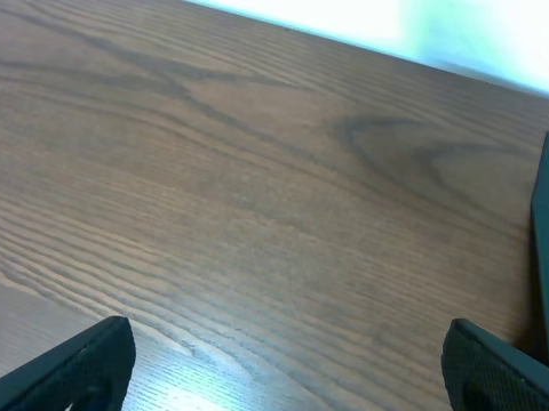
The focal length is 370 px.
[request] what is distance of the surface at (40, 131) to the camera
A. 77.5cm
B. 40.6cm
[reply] B. 40.6cm
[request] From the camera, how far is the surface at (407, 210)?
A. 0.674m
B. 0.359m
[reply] B. 0.359m
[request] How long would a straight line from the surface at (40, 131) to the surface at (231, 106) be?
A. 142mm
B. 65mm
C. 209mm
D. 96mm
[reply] C. 209mm
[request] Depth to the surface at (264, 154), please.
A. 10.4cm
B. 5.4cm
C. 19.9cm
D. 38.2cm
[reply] D. 38.2cm
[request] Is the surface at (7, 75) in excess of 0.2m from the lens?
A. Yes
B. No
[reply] A. Yes
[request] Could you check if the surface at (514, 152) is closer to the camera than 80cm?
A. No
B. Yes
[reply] B. Yes
